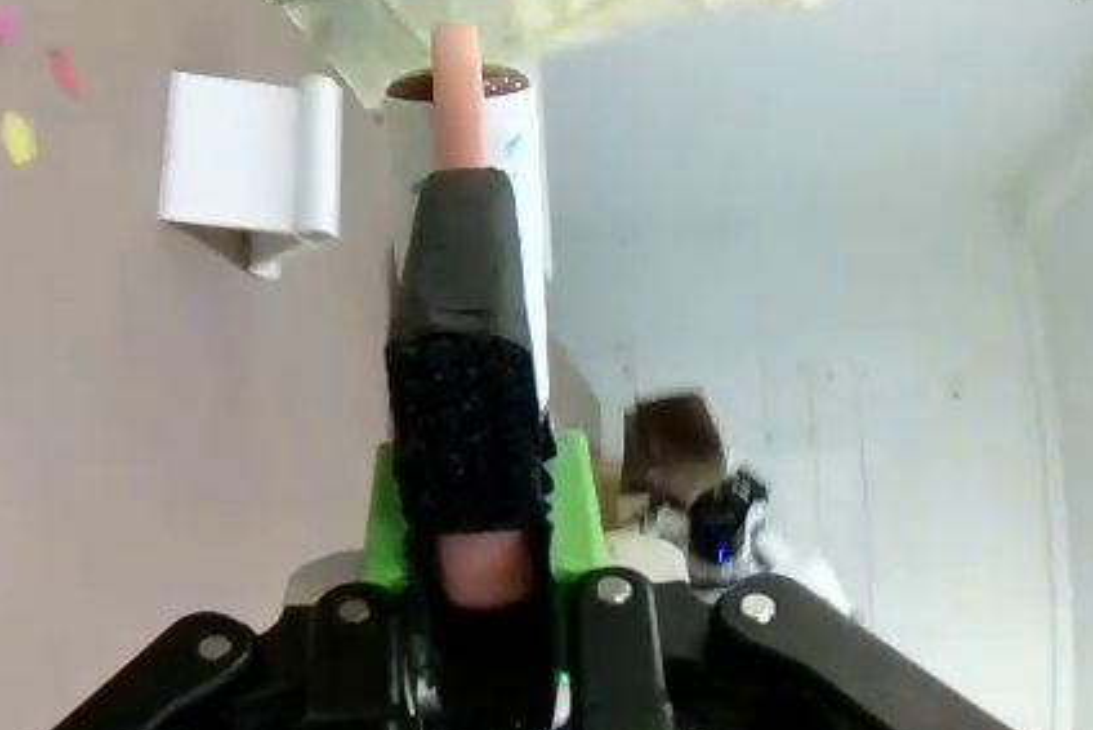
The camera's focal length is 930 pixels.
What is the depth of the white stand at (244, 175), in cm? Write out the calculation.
True size ≈ 11.3 cm
Endpoints: (163, 174), (339, 177)
Apparent size = √((339 - 163)² + (177 - 174)²) = 176 px
Distance = focal length × true size / apparent size = 930 × 11.3 / 176 = 59.7 cm
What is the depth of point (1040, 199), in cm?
335.8
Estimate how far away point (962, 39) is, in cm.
291.4
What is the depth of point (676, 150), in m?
3.764
